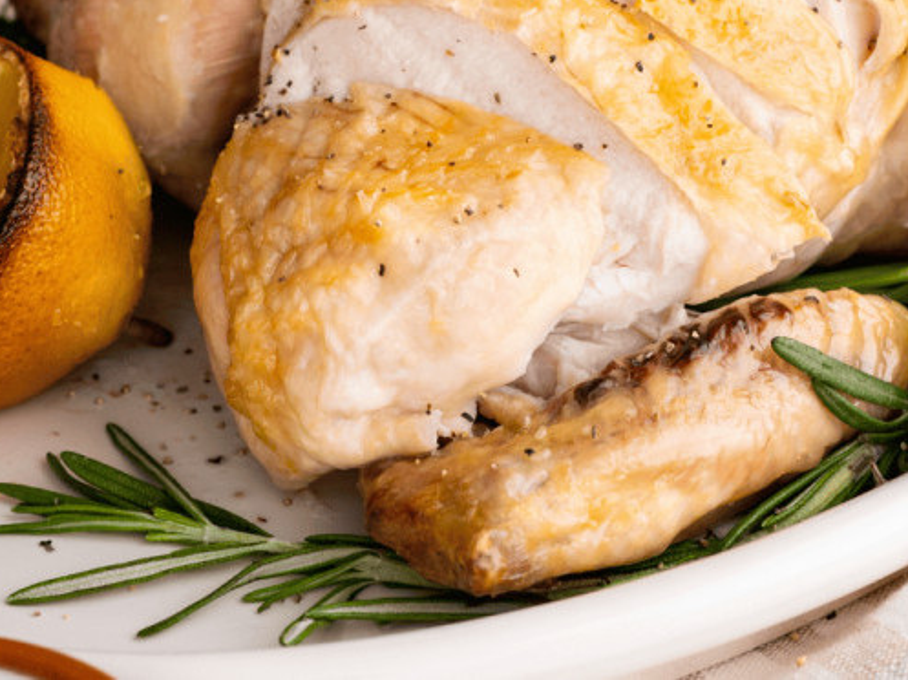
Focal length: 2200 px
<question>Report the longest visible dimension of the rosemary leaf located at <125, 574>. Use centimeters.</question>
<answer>around 3.6 cm</answer>
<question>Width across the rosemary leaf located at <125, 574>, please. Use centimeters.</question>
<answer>About 0.3 cm.</answer>
